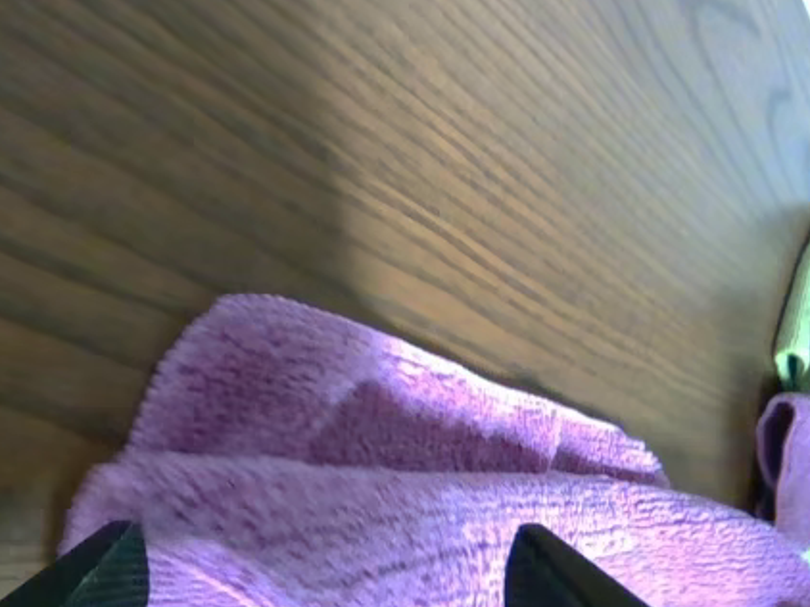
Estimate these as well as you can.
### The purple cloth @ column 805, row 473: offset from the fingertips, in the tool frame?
You'd move 29.9 cm right, 17.3 cm down and 23.4 cm forward.

